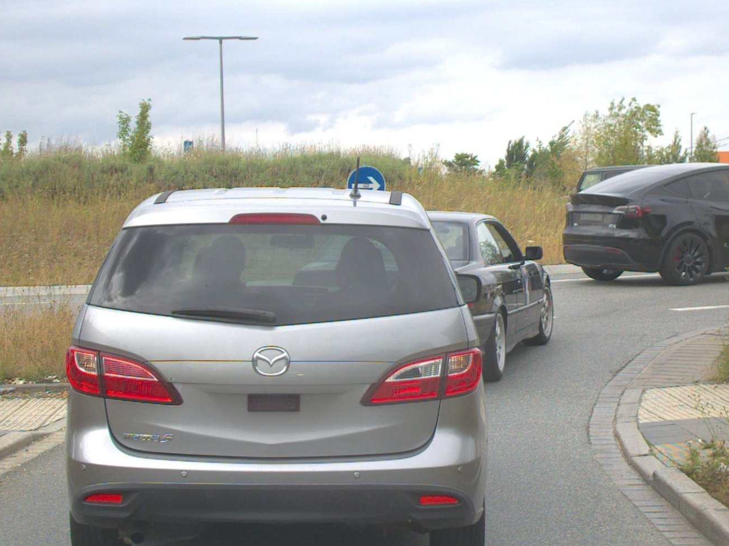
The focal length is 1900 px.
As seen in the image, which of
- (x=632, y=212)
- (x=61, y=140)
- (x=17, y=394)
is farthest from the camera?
(x=61, y=140)

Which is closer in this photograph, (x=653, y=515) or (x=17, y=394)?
(x=653, y=515)

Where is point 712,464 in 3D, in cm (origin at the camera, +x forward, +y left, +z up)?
(1010, -184, -101)

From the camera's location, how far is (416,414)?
7.31 m

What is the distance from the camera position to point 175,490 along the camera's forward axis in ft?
23.6

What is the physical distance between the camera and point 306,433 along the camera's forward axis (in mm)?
7354

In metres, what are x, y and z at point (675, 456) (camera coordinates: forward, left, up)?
(11.06, -1.80, -1.06)

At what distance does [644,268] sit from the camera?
2466 cm

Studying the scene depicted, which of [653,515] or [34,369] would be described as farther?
[34,369]

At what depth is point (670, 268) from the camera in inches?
978

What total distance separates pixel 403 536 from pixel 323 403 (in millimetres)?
674

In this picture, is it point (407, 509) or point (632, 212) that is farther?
point (632, 212)

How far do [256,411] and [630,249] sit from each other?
688 inches

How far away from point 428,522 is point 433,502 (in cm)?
9

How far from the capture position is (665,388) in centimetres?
1498

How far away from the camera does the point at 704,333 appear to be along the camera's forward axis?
61.5 ft

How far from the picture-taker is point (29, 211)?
3188 cm

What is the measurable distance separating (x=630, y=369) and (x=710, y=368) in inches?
26.2

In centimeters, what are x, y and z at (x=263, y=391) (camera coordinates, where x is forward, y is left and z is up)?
(724, 39, -45)

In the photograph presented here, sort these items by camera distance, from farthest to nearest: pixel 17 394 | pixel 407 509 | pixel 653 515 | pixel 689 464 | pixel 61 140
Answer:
pixel 61 140 > pixel 17 394 > pixel 689 464 > pixel 653 515 > pixel 407 509

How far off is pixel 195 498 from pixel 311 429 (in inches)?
20.4

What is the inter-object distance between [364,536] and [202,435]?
0.76m

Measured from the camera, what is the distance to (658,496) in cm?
1009
